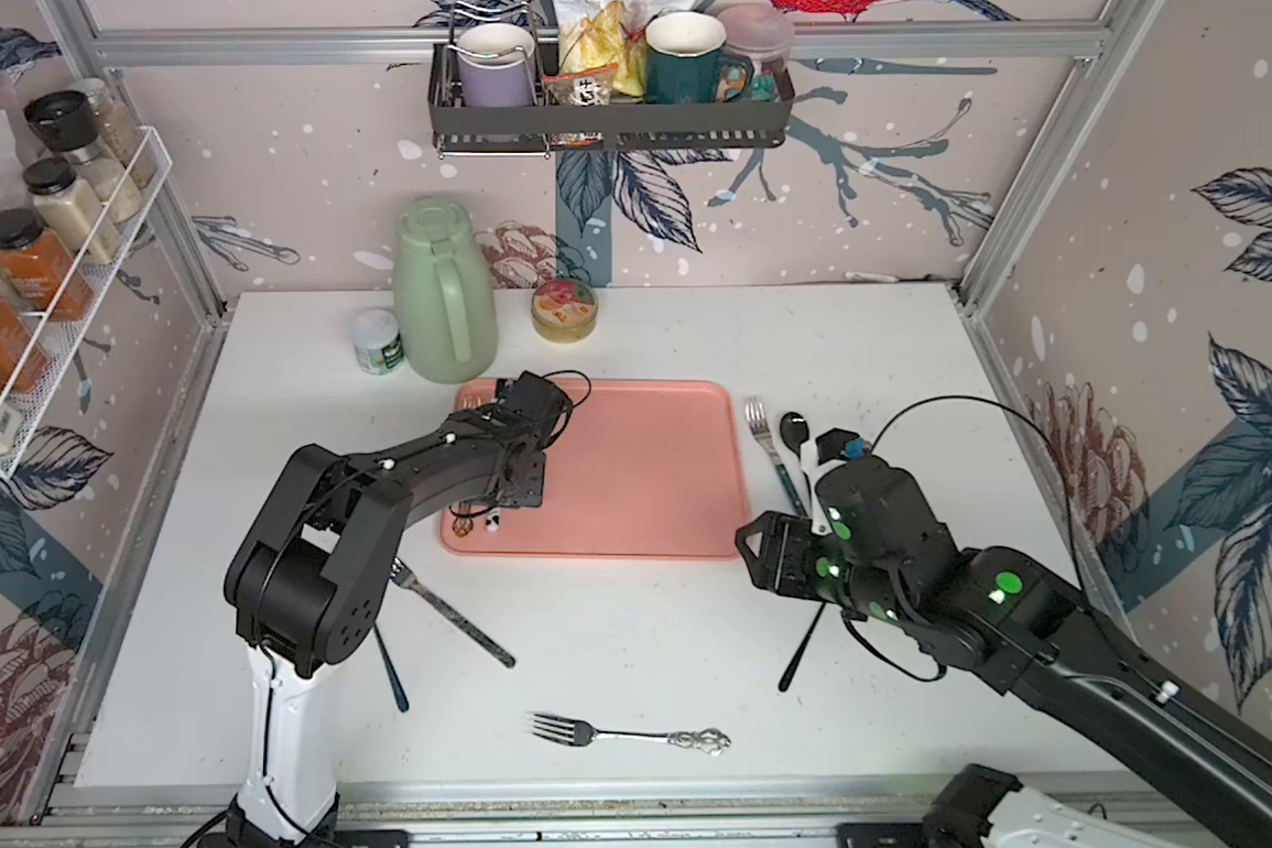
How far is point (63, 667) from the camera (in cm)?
91.1
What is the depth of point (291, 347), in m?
1.182
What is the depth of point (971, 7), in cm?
95.6
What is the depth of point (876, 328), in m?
1.210
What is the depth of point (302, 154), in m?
1.096
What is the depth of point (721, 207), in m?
1.193
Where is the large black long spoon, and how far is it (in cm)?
(785, 680), 86.3 cm
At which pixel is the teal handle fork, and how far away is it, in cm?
(753, 409), 108.0 cm
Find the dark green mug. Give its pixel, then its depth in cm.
(687, 63), 82.7 cm
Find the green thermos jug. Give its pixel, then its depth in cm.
(445, 289), 95.8 cm
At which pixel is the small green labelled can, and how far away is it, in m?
(379, 346), 1.109 m
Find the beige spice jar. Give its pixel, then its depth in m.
(64, 202), 0.770 m
